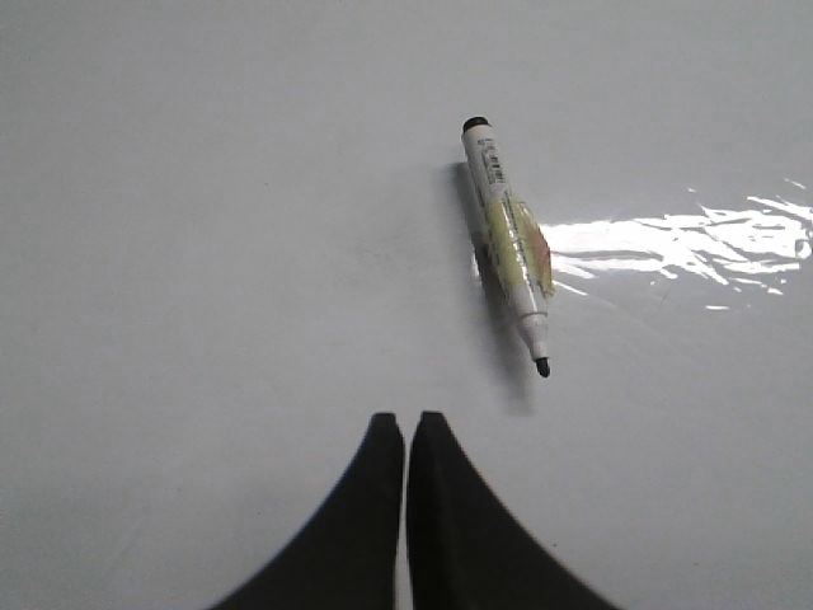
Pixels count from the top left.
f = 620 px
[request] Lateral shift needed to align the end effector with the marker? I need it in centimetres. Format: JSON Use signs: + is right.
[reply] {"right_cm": 5.1}
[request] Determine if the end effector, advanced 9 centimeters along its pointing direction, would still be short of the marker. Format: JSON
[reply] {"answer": true}
